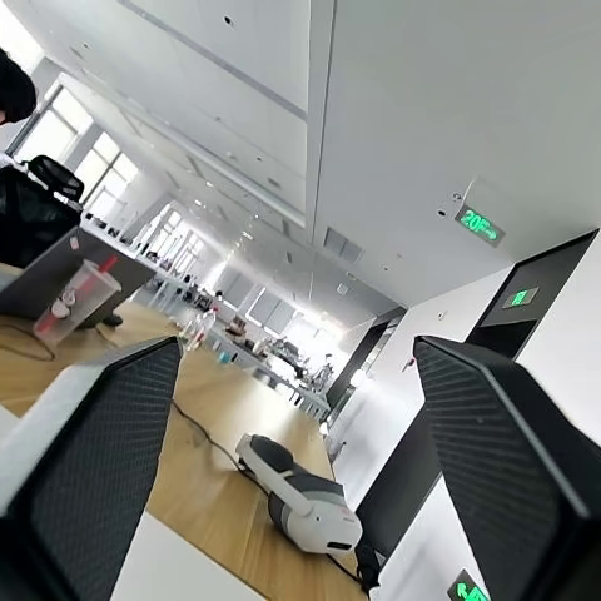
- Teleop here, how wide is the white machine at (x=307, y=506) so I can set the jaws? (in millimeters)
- around 98mm
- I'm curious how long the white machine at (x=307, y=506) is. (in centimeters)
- around 27.0cm
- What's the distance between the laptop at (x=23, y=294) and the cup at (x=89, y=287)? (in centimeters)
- around 11.5cm
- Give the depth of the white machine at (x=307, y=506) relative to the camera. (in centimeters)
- around 60.6cm
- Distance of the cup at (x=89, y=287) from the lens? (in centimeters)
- around 76.5cm
